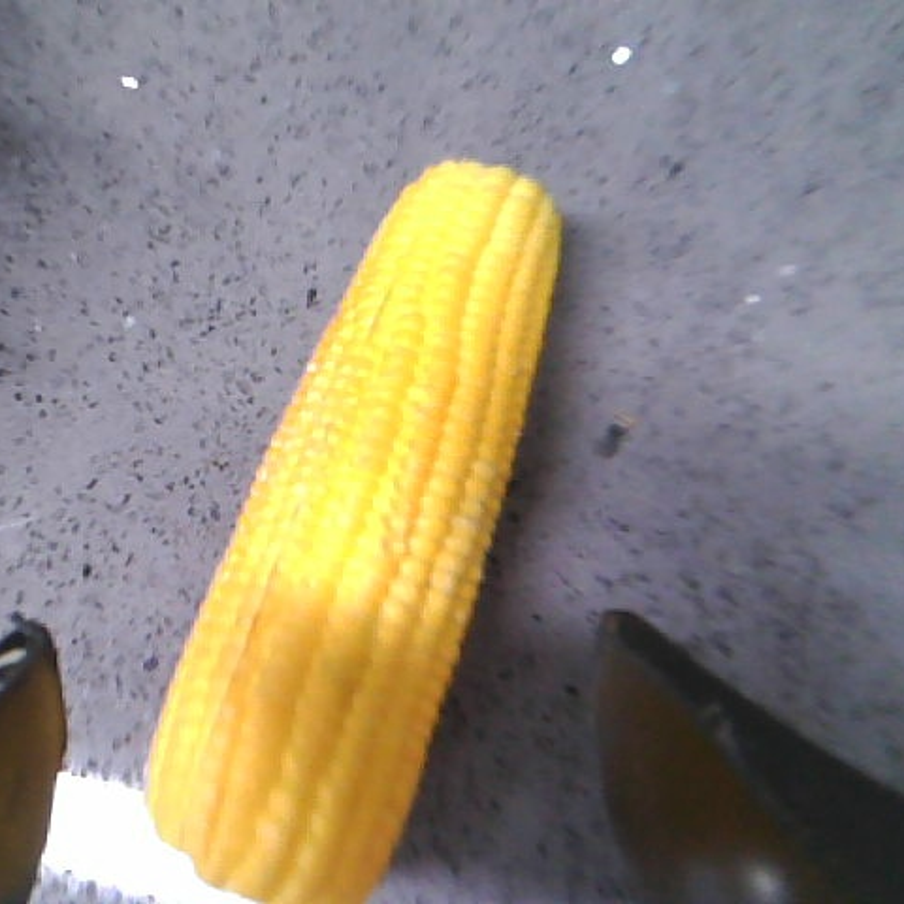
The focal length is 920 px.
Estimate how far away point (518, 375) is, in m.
0.190
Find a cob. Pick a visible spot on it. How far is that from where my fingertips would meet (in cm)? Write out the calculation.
Where the fingertips would meet: pixel (325, 682), depth ≈ 11.7 cm
Cob: pixel (370, 547), depth ≈ 17.0 cm
Forward = object depth - fingertip depth = 17.0 - 11.7 = 5.3 cm
Right of the fingertips ≈ 0.9 cm
Down from the fingertips ≈ -1.1 cm
Distance = √(forward² + right² + down²) = √(5.3² + 0.9² + (-1.1)²) = 5.5 cm
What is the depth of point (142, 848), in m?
0.202
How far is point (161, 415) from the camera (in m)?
0.230
